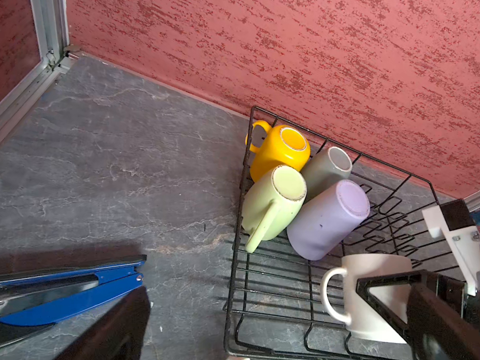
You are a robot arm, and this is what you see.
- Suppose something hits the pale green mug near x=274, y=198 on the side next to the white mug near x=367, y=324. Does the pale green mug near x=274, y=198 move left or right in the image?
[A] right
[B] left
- B
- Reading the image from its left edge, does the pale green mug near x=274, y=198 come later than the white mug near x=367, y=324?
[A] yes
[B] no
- B
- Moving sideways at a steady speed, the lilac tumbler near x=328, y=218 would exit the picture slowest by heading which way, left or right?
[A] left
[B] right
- A
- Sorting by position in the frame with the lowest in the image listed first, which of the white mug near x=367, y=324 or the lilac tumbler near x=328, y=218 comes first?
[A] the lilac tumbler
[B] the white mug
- B
